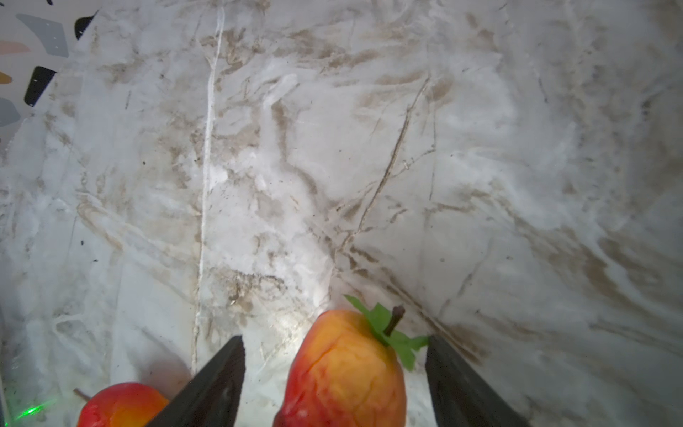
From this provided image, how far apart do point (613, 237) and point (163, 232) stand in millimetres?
263

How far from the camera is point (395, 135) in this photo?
0.449ft

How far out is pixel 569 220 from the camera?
10.7 centimetres

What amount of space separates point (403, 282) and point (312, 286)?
0.052 meters

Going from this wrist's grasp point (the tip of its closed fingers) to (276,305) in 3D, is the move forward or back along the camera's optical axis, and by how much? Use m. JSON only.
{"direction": "forward", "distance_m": 0.051}

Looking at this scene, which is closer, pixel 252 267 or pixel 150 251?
pixel 252 267

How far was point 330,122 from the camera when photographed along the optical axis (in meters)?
0.151

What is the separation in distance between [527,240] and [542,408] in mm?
66

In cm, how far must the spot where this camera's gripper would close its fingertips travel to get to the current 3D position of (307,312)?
4.8

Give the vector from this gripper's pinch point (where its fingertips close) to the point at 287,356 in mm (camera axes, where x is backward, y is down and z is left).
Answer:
(-44, 29, 27)

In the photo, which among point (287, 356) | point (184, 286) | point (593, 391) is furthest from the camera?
point (184, 286)

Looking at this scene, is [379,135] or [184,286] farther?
[184,286]

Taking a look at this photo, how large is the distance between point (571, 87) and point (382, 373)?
14.9 cm

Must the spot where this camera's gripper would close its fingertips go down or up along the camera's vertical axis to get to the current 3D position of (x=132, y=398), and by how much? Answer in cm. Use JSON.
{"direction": "down", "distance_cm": 5.6}

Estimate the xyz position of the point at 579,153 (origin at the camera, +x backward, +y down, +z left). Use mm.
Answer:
(-109, -24, -111)

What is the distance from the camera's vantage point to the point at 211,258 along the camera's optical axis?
0.542 feet

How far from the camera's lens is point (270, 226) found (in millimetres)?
154

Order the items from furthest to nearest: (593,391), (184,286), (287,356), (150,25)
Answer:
(150,25), (184,286), (287,356), (593,391)

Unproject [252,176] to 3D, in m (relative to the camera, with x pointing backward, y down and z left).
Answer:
(-0.164, -0.022, 0.058)

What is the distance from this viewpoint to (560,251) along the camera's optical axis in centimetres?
10.7

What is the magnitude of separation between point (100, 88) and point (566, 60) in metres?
0.366

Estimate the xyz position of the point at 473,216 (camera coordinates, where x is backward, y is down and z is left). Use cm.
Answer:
(-11.9, 0.3, -6.8)

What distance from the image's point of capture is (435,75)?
0.135m

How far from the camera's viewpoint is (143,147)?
0.664 ft

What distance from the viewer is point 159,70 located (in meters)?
0.210

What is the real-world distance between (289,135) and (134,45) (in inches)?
7.91
